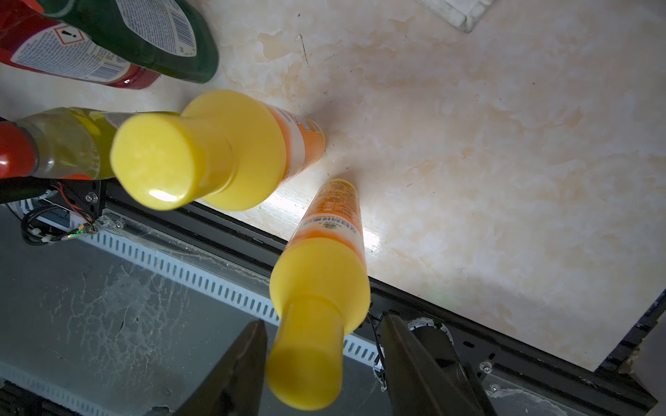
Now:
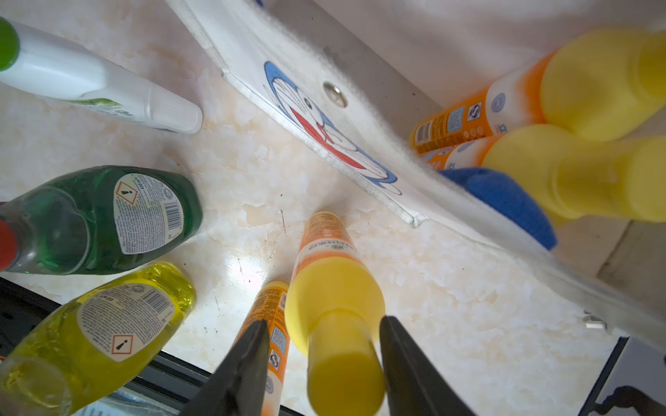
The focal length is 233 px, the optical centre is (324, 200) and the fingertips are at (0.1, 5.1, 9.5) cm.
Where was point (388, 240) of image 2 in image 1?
[432, 56]
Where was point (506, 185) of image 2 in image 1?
out of view
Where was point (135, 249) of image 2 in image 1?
[140, 30]
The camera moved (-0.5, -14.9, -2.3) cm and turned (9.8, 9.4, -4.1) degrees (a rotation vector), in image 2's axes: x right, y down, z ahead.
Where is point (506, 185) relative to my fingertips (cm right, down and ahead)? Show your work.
Same point in image 1: out of view, so can't triangulate
Estimated depth ≈ 8.7 cm
Right of the camera = (x − centre x) × depth ÷ focal length = (506 − 324) × 8.7 ÷ 233 = 6.8 cm
Down from the camera = (y − centre y) × depth ÷ focal length = (185 − 200) × 8.7 ÷ 233 = -0.6 cm
Offset = (right, down, depth) − fingertips = (6.8, -0.6, 8.7) − (0.1, 5.1, 9.5) = (6.7, -5.7, -0.8) cm
Between the fingers? no
